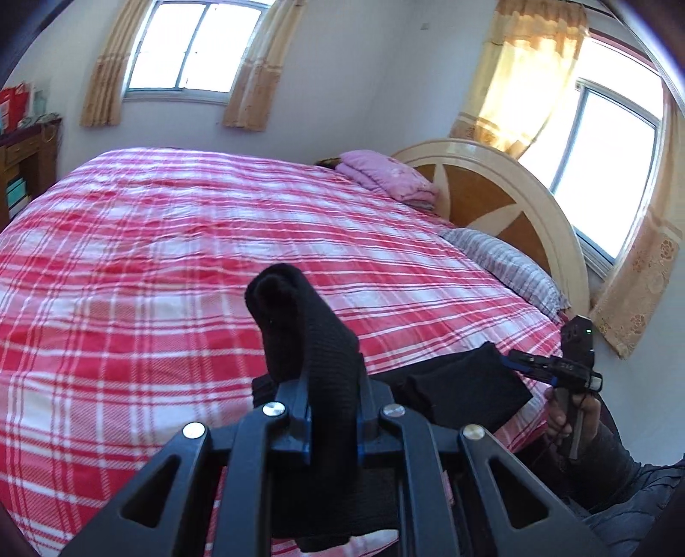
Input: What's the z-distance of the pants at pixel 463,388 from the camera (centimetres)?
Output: 34.0 centimetres
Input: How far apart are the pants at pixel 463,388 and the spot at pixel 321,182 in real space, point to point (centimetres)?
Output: 107.3 centimetres
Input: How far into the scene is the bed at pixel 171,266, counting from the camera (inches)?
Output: 14.0 inches
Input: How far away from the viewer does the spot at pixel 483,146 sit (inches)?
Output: 45.7 inches
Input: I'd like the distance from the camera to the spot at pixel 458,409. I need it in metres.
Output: 0.309 metres
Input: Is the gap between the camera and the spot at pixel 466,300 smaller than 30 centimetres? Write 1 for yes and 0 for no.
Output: 0
